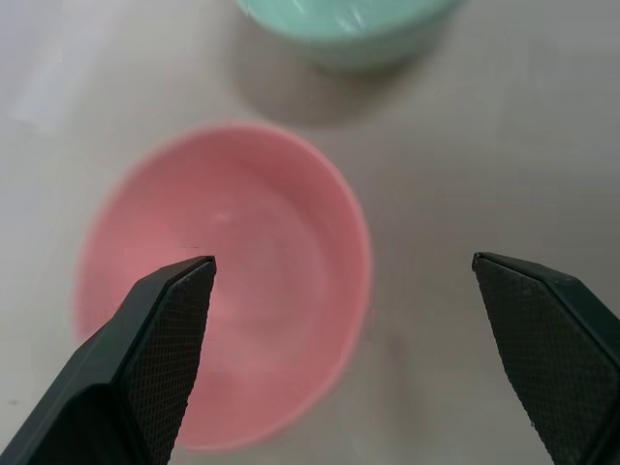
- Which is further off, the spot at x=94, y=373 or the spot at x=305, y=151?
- The spot at x=305, y=151.
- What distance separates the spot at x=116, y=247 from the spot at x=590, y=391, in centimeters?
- 19.0cm.
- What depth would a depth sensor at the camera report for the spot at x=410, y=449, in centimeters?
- 15.9cm.
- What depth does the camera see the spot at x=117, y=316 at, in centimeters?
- 6.8cm.
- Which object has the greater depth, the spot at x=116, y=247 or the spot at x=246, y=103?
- The spot at x=246, y=103.
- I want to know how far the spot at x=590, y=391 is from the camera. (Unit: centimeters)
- 6.2cm.
